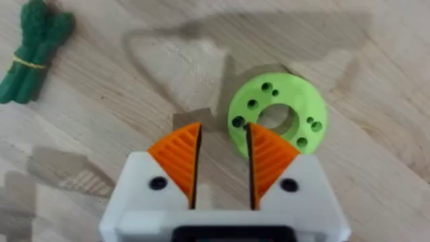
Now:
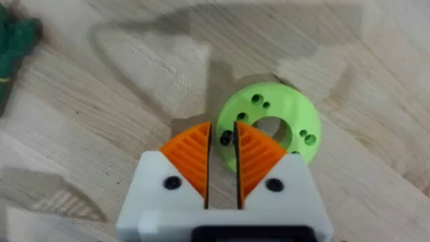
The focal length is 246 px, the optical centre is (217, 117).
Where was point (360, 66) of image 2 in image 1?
[365, 58]
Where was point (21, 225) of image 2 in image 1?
[49, 201]
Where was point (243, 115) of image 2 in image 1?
[253, 102]
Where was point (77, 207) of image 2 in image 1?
[99, 186]
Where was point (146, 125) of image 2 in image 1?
[163, 111]
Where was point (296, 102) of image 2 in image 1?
[304, 91]
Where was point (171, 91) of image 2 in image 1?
[187, 79]
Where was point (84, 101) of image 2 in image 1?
[109, 87]
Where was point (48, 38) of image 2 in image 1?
[80, 31]
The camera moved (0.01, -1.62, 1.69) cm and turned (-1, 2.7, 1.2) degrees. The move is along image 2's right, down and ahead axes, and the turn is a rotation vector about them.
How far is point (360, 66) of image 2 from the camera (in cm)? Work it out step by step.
In image 1: (365, 58)
Lens distortion: small
Without the rotation = (365, 58) rotated by (1, -2.7, -1.2) degrees = (349, 52)
Shift in y = 52 - 66 = -14 px
Pixels from centre = 52 - 117 = -65 px
Depth = (focal length * move down - pixels from centre * move ahead) / shift = (246 * (-1.62) - (-65) * 1.69) / (-14) = (-398.52 - (-109.85)) / (-14) = -288.67 / (-14) = 20.6 cm
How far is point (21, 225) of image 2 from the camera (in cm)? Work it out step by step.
In image 1: (49, 201)
Lens distortion: small
Without the rotation = (49, 201) rotated by (1, -2.7, -1.2) degrees = (34, 203)
Shift in y = 203 - 225 = -22 px
Pixels from centre = 203 - 117 = 86 px
Depth = (focal length * move down - pixels from centre * move ahead) / shift = (246 * (-1.62) - 86 * 1.69) / (-22) = (-398.52 - 145.34) / (-22) = -543.86 / (-22) = 24.7 cm
